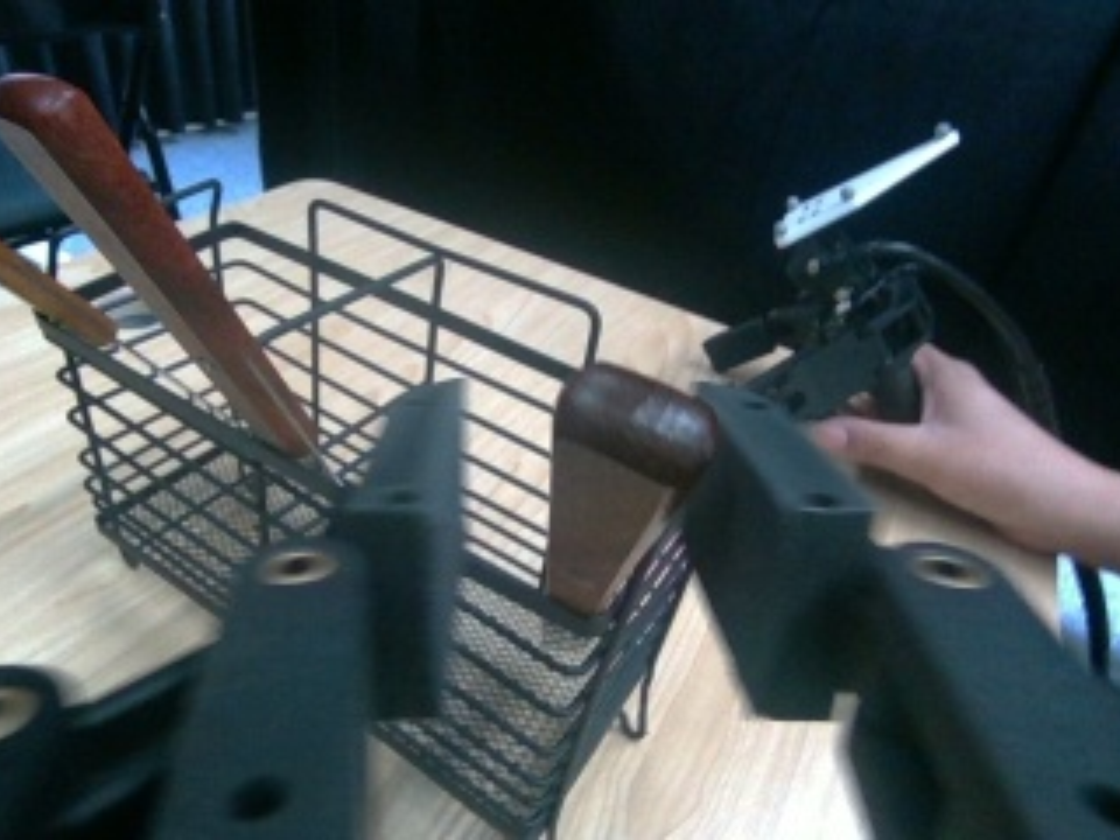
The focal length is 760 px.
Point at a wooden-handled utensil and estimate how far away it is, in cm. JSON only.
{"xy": [50, 127], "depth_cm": 11.0}
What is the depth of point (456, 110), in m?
1.496
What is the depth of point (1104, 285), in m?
1.035
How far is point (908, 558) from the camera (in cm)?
7.2
